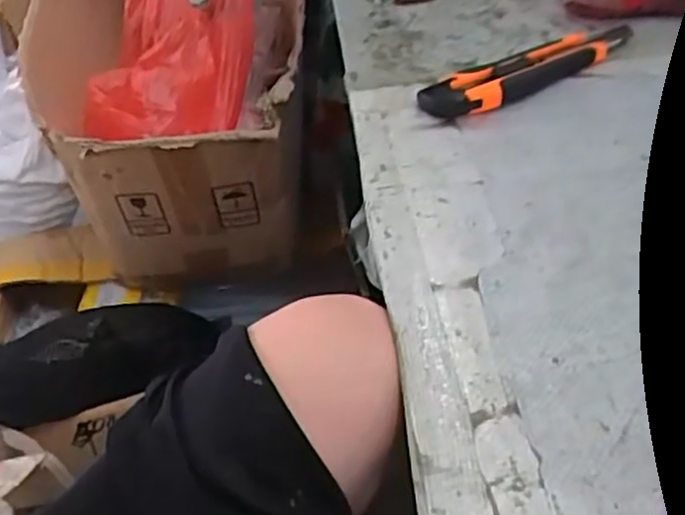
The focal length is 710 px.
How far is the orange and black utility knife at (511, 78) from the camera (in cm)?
48.9
